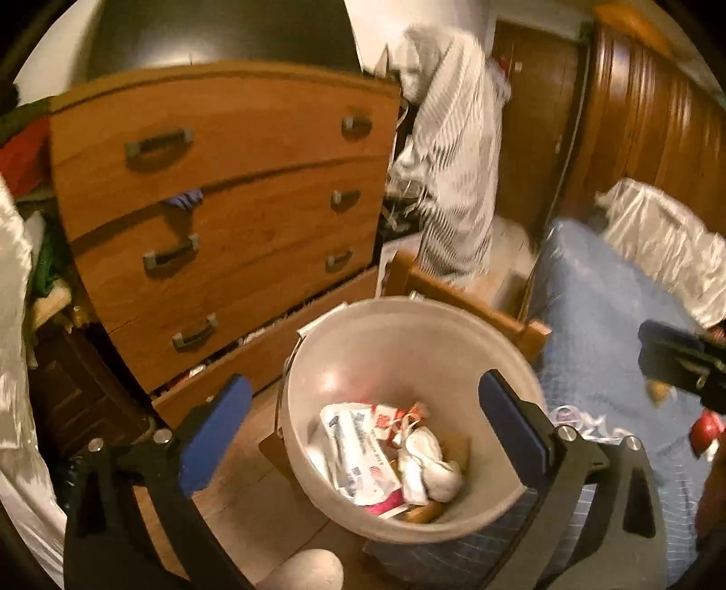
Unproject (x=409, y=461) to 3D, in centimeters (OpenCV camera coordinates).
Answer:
(5.0, 18.2, 27.8)

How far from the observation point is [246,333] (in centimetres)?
60.6

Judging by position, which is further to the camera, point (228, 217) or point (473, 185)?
point (473, 185)

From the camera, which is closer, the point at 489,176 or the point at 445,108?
the point at 445,108

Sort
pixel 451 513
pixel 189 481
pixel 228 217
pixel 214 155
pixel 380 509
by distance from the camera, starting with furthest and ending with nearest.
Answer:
pixel 228 217
pixel 214 155
pixel 380 509
pixel 451 513
pixel 189 481

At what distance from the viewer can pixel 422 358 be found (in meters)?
0.345

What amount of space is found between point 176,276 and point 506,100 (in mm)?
2473

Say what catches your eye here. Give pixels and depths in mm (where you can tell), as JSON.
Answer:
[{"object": "trash", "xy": [386, 459]}, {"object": "wooden dresser", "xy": [254, 191], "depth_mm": 440}, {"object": "white bucket", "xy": [399, 327], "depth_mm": 329}]

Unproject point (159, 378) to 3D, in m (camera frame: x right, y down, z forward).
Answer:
(-0.418, 0.156, 0.434)

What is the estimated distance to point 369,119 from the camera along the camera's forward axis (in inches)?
21.78

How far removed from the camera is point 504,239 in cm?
199.3

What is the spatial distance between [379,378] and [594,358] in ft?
1.133

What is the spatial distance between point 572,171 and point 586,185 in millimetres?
149

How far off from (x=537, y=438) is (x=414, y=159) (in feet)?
3.661

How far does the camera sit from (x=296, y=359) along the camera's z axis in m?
0.219

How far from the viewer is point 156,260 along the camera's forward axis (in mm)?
343

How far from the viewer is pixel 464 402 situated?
12.54 inches

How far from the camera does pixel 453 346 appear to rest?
0.318m
